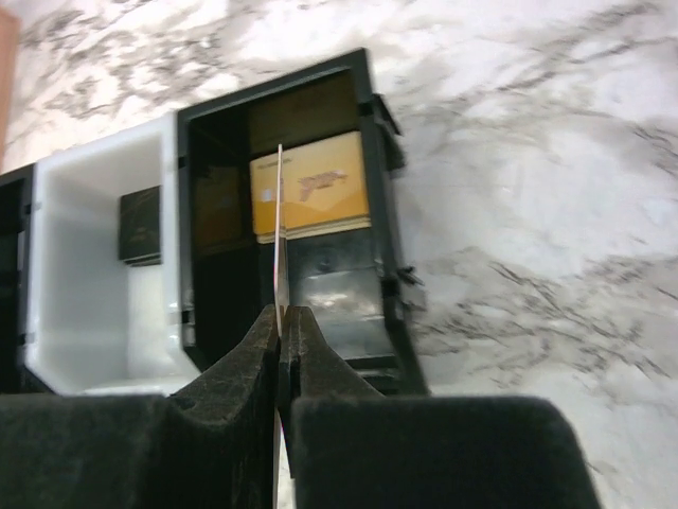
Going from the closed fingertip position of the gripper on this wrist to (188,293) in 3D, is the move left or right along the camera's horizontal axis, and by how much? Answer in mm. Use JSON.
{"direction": "left", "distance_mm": 65}

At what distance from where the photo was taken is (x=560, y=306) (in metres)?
0.254

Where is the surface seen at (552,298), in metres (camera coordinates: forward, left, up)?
(0.256, -0.115, -0.024)

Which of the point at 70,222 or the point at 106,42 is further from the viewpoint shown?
the point at 106,42

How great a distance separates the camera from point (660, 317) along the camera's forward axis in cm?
23.8

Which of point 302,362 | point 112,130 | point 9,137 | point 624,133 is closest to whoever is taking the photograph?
point 302,362

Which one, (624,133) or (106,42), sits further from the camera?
(106,42)

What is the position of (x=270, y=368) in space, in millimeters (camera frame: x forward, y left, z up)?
(97, 15, -24)

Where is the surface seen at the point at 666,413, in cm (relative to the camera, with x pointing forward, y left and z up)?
(23.1, -15.9, -7.7)

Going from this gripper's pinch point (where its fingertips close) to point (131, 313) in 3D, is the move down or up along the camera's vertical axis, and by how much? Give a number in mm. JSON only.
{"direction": "down", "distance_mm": 27}

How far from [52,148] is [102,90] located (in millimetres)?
76

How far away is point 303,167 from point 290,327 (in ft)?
0.649

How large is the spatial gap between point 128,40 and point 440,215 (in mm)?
331

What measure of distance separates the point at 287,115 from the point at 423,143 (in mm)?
88

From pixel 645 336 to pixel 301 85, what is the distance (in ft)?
0.717

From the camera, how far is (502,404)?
0.034 m

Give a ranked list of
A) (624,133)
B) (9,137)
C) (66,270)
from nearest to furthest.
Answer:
(624,133) < (66,270) < (9,137)

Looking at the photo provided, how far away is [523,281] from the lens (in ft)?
0.860

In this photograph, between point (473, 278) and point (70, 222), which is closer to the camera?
point (473, 278)

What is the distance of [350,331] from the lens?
0.943 feet

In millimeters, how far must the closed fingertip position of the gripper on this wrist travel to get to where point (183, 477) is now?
109

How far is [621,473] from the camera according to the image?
0.232 m

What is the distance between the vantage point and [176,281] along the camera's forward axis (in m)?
0.247

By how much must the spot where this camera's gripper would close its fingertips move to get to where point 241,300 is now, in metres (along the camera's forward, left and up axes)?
(0.135, 0.044, -0.009)

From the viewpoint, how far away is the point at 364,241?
294 mm

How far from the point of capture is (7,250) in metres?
0.382

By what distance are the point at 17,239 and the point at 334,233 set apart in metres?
0.299
